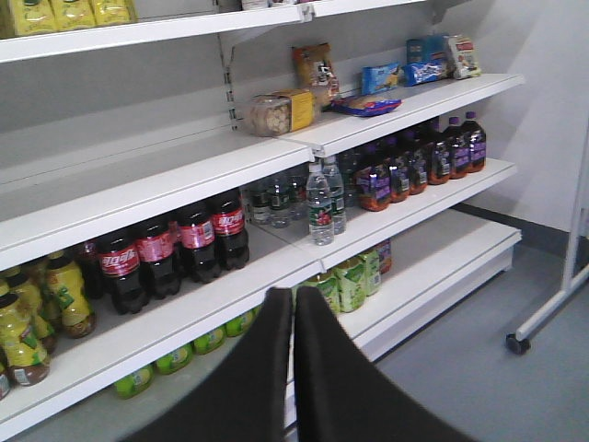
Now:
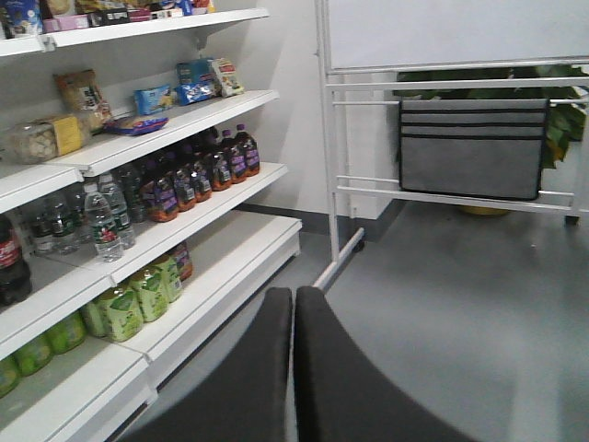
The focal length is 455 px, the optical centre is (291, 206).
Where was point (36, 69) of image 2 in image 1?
[278, 41]
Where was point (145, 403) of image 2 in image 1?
hidden
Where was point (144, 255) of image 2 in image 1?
[354, 245]
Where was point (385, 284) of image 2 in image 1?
out of view
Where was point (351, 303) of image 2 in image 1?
[580, 345]
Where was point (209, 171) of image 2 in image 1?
[428, 162]
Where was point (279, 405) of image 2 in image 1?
on the gripper
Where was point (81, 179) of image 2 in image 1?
[312, 158]
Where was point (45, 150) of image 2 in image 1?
[280, 124]
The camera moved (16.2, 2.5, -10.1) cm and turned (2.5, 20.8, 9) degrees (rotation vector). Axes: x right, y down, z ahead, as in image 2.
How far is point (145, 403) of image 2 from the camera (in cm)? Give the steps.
Same point in image 1: hidden, so can't triangulate
Estimated depth ≈ 131.1 cm
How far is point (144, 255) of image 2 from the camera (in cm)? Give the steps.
Same point in image 1: (354, 245)
Lens distortion: small
With the camera's turn undone = (354, 245) rotated by (-2.5, -20.8, -9) degrees = (194, 269)
Disparity in x = 194 - 144 = 50 px
Pixels from centre = 194 - 291 = -97 px
Depth = (focal length * move right - pixels from centre * move ahead) / disparity = (455 * 16.2 - (-97) * (-10.1)) / 50 = (7371 - 979.7) / 50 = 6391.3 / 50 = 127.8 cm
